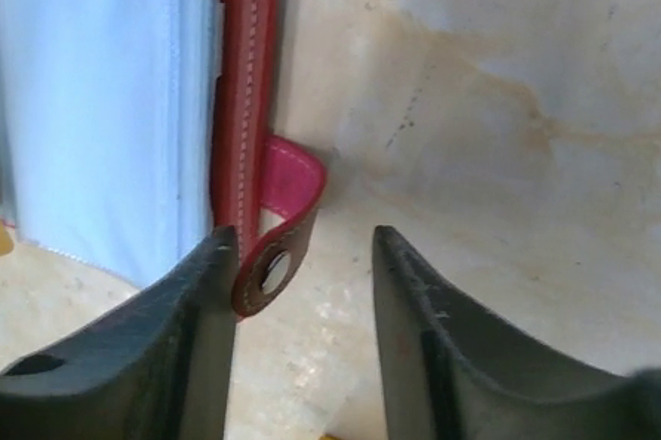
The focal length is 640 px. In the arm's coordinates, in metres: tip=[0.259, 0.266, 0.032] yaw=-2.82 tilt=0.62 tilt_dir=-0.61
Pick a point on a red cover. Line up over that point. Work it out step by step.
Red cover: pixel (268, 174)
Spot straight below the gripper: (306, 236)
Offset right in the image ≈ -0.016 m
Offset up in the image ≈ 0.006 m
Image right, in the arm's axes = (cos(yaw), sin(yaw)) = (cos(-2.82), sin(-2.82)) = (-0.949, -0.316)
Image up, in the arm's axes = (-sin(yaw), cos(yaw)) = (0.316, -0.949)
Move = offset right × image right + offset up × image up = -0.016 × (-0.949, -0.316) + 0.006 × (0.316, -0.949) = (0.017, -0.001) m
New position = tip + move = (0.259, 0.266) + (0.017, -0.001) = (0.276, 0.265) m
Length of the move = √(0.017² + (-0.001)²) = 0.017 m
Lined up to begin with (within 0.02 m)? 0.017 < 0.02, so yes
